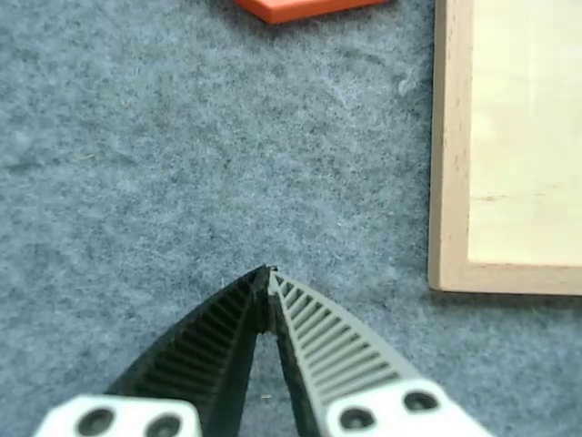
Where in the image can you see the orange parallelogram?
[304, 8]

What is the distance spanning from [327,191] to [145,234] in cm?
5.9

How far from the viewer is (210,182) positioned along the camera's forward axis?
130 mm

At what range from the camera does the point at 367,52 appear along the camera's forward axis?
13.7cm

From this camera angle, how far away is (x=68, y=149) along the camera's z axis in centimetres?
12.6

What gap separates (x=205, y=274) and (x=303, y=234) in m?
0.033

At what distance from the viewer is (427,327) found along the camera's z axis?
5.29 inches

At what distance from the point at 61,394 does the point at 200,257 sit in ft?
0.187

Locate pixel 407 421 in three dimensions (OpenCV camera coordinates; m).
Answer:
(0.019, 0.034, 0.069)

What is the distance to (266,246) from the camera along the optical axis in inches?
5.15

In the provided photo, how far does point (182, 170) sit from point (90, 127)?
0.100 ft

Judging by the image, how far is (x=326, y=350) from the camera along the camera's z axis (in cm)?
9.0

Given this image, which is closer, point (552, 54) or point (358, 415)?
point (358, 415)

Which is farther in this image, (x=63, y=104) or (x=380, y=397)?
(x=63, y=104)

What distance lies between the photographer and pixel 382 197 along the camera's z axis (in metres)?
0.135

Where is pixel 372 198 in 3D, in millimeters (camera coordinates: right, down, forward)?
(27, -7, 135)

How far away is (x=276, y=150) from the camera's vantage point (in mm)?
133

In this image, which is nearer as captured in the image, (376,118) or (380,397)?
(380,397)
